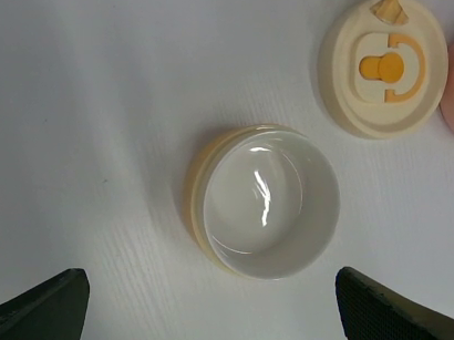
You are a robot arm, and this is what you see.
What's the fingertip-to-target distance if the target is the yellow knob at column 384, row 68?
~29.3 cm

